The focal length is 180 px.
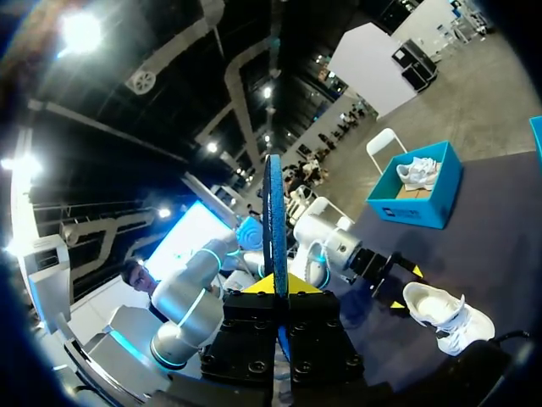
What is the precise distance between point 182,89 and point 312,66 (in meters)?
4.887

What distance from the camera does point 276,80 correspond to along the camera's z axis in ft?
19.178

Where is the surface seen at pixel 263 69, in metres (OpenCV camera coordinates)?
(-0.676, -4.888, 4.888)

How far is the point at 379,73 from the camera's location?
140.57 inches

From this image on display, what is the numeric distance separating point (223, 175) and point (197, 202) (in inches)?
222.08

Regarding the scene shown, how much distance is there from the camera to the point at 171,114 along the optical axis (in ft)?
12.265

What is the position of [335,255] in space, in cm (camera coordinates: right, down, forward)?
(13.4, 12.0, 43.0)

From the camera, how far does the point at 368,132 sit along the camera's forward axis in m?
5.146

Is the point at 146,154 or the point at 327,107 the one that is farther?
the point at 327,107

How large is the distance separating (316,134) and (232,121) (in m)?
3.388

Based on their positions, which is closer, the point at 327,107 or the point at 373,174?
the point at 373,174

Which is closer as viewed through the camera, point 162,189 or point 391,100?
point 391,100

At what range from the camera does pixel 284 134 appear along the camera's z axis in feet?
23.721

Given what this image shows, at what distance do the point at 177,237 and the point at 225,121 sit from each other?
5.482 meters

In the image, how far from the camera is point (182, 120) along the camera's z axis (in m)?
4.233

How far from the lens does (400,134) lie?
3022 millimetres

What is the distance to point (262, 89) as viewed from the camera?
5.702 metres

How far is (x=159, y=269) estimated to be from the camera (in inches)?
58.01

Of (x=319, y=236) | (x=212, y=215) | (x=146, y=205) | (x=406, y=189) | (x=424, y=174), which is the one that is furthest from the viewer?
(x=146, y=205)

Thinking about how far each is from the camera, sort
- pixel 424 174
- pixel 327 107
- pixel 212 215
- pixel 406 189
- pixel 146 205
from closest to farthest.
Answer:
pixel 424 174 → pixel 406 189 → pixel 212 215 → pixel 146 205 → pixel 327 107

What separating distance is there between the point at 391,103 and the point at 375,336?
618.7 centimetres

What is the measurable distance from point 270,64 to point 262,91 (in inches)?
48.63

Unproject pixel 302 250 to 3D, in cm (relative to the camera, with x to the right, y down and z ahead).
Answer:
(5.4, 11.4, 47.3)
